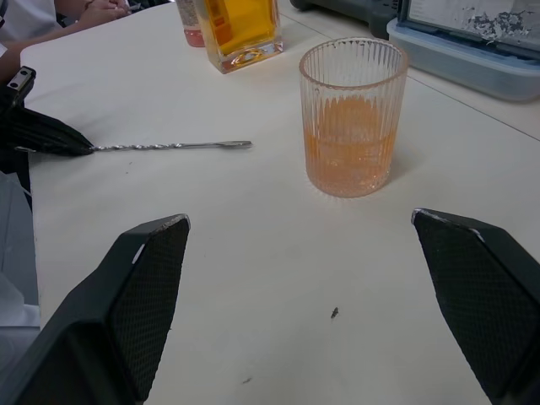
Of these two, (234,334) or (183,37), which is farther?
(183,37)

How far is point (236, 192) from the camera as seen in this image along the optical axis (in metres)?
0.267

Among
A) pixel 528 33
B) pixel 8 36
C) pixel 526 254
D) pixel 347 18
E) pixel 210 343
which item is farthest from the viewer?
pixel 8 36

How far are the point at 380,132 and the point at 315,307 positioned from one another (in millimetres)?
118

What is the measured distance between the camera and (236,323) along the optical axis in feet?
0.638

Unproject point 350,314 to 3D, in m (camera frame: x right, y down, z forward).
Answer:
(0.046, 0.066, 0.191)

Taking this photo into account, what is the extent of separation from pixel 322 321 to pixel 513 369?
0.437 feet

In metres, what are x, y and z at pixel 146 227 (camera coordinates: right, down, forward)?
(-0.031, 0.007, 0.081)

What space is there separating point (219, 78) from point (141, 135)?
0.125 meters

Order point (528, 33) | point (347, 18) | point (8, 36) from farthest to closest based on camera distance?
point (8, 36) > point (347, 18) > point (528, 33)

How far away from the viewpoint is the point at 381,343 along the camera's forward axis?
17.8 centimetres

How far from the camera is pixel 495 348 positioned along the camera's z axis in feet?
0.223

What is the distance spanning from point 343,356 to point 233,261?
91 mm

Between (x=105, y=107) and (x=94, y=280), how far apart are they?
37.1 cm

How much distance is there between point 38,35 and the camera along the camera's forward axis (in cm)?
91.0

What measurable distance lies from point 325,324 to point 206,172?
16.2 centimetres

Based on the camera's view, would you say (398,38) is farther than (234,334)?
Yes

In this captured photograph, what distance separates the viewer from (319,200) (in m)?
0.255

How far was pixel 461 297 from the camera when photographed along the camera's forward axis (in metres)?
0.080

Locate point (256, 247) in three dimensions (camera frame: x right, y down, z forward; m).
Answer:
(-0.010, 0.033, 0.230)

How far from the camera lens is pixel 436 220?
9.0 centimetres

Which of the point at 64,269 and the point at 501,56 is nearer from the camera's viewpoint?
the point at 64,269

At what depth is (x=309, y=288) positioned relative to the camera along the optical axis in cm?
20.5
